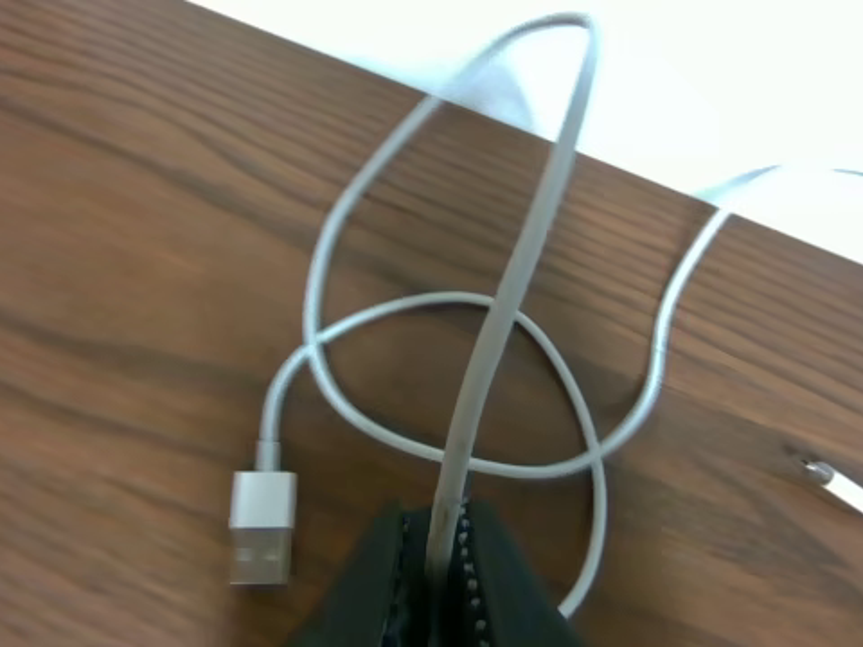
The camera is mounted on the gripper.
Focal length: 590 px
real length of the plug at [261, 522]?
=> 2.7 centimetres
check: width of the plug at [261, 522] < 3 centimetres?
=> Yes
